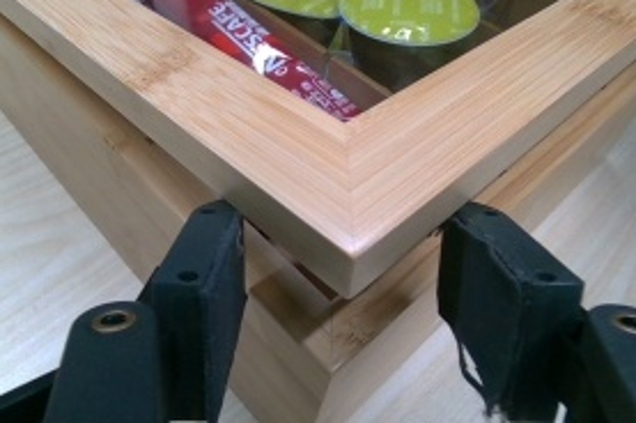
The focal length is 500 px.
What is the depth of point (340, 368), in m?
0.093
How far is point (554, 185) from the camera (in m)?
0.172
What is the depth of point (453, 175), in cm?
8.6
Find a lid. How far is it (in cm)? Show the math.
Location: (402, 10)
Opposite edges: (340, 10), (478, 10)
Size in pixels = 478 − 340 = 138 px
Real size ≈ 5.2 cm
Distance from the camera = focal length × real size ÷ size in pixels = 500 × 5.2 ÷ 138 = 18.8 cm
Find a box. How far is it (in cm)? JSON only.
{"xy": [159, 127], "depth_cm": 10.0}
